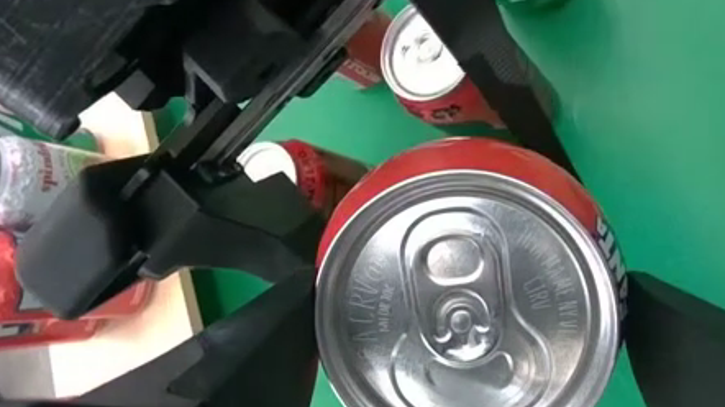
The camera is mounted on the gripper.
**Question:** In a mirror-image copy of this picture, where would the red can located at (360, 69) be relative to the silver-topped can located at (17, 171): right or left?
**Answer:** Left.

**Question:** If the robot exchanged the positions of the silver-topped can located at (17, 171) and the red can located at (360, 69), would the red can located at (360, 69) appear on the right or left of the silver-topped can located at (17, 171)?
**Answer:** Left.

